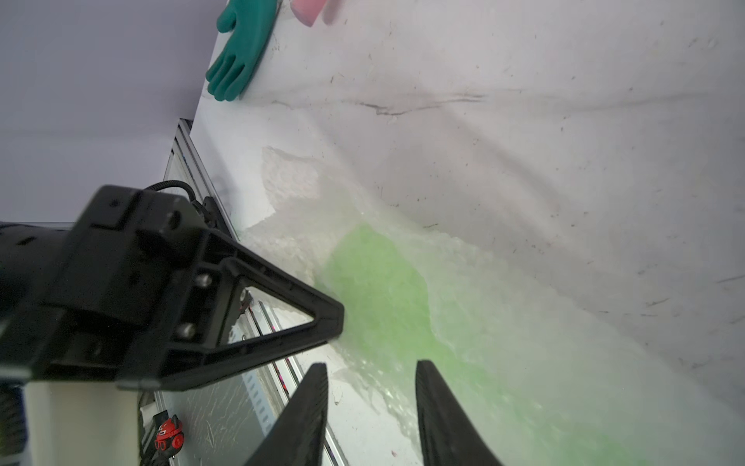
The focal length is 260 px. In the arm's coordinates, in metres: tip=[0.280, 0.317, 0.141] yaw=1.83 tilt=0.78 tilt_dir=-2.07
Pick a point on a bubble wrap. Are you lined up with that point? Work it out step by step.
Bubble wrap: pixel (483, 290)
Going straight down, the gripper lands at: (466, 308)
Gap right in the image ~ 0.013 m
Gap up in the image ~ 0.013 m
Image right, in the arm's axes = (cos(yaw), sin(yaw)) = (cos(1.83), sin(1.83)) = (-0.256, 0.967)
Image up, in the arm's axes = (-sin(yaw), cos(yaw)) = (-0.967, -0.256)
Move = gap right * image right + gap up * image up = 0.013 * (-0.256, 0.967) + 0.013 * (-0.967, -0.256) = (-0.016, 0.009) m
Goal = tip + move = (0.280, 0.317) + (-0.016, 0.009) = (0.264, 0.326) m
Length of the move = sqrt((-0.016)**2 + 0.009**2) = 0.018 m
Lined up (within 0.02 m)? 0.018 < 0.02, so yes
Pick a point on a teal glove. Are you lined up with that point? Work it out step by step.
Teal glove: pixel (238, 53)
Going straight down, the gripper lands at: (466, 308)
Gap right in the image ~ -0.295 m
Gap up in the image ~ 0.286 m
Image right, in the arm's axes = (cos(yaw), sin(yaw)) = (cos(1.83), sin(1.83)) = (-0.256, 0.967)
Image up, in the arm's axes = (-sin(yaw), cos(yaw)) = (-0.967, -0.256)
Move = gap right * image right + gap up * image up = -0.295 * (-0.256, 0.967) + 0.286 * (-0.967, -0.256) = (-0.201, -0.358) m
Goal = tip + move = (0.280, 0.317) + (-0.201, -0.358) = (0.079, -0.041) m
Length of the move = sqrt((-0.201)**2 + (-0.358)**2) = 0.411 m
Lined up (within 0.02 m)? 0.411 >= 0.02, so no
